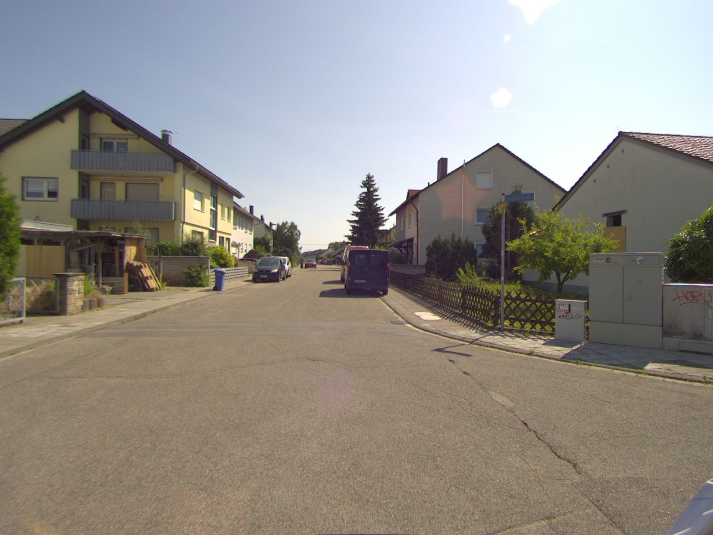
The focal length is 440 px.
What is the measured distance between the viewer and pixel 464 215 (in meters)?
33.6

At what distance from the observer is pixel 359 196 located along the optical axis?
64.2 m

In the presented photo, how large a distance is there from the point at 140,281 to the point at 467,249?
15965mm

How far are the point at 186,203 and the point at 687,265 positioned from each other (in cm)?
2603

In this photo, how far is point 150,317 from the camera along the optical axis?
11271 mm

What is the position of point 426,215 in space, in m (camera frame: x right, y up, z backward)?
(5.31, 3.78, -33.46)

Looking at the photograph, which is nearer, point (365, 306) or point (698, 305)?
point (698, 305)

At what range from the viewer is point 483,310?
1035 centimetres

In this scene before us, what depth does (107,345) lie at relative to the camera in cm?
757

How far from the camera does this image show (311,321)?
34.1 feet

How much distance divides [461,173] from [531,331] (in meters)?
26.3

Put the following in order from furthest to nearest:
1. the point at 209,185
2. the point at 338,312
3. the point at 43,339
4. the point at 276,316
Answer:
the point at 209,185
the point at 338,312
the point at 276,316
the point at 43,339

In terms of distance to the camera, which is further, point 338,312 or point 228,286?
point 228,286

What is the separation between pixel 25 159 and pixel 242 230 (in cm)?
2869

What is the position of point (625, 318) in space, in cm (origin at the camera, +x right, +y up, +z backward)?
(474, -86, -769)

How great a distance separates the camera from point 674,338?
287 inches

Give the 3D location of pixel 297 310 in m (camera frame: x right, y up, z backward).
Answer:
(-1.68, -1.17, -12.61)

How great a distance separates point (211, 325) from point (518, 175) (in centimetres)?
2975

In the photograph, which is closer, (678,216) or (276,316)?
(276,316)

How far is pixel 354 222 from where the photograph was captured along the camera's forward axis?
65032 millimetres

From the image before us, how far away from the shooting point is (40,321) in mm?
9896

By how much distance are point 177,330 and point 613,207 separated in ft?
51.8

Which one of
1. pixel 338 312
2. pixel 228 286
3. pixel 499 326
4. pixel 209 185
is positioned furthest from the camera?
pixel 209 185
